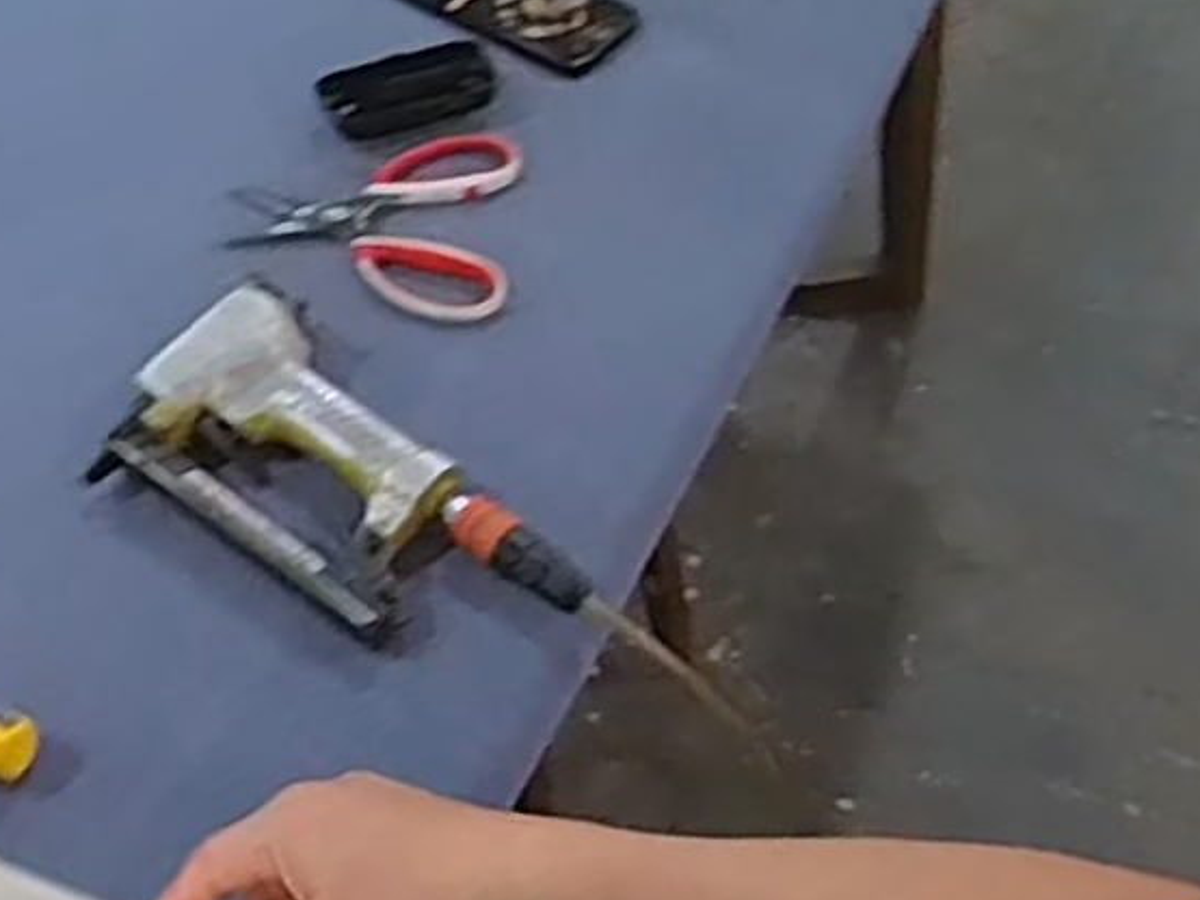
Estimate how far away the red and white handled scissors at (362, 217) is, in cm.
83.5
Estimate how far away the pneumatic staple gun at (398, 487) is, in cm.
71.2
